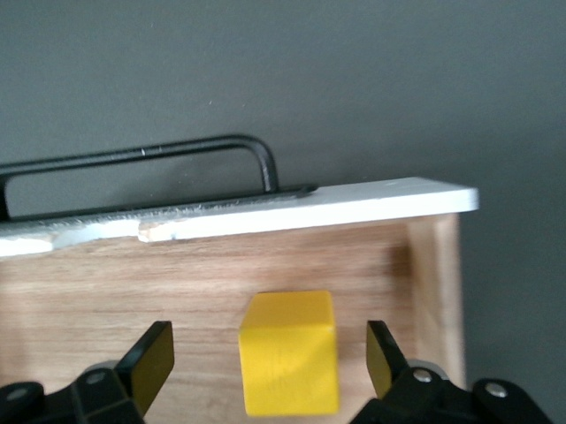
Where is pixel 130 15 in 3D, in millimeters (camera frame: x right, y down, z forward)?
(-134, -172, 294)

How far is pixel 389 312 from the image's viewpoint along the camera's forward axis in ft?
0.697

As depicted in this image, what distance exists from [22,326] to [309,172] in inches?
9.78

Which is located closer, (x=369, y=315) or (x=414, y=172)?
(x=369, y=315)

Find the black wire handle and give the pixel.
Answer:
(150, 172)

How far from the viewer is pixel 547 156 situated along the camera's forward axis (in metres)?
0.302

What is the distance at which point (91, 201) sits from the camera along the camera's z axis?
1.095 ft

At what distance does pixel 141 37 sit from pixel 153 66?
2.6 cm

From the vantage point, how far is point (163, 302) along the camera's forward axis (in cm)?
22.3

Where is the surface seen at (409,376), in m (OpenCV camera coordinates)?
(0.039, 0.051, 0.106)

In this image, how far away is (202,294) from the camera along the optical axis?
22.1cm

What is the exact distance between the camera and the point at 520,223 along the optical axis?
317 millimetres

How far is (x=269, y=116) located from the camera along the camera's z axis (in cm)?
30.7

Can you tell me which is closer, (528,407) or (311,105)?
(528,407)

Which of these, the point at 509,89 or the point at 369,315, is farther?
the point at 509,89

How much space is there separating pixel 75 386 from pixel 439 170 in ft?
0.997

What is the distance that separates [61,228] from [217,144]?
84 mm

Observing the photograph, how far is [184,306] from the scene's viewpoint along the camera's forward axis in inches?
8.78

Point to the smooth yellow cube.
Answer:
(289, 352)
